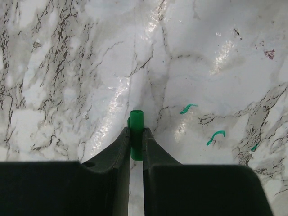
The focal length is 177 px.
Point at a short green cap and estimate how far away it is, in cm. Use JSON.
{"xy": [136, 120], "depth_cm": 14.2}
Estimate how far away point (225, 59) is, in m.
0.136
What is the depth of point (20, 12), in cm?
13.6
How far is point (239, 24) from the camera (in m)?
0.130
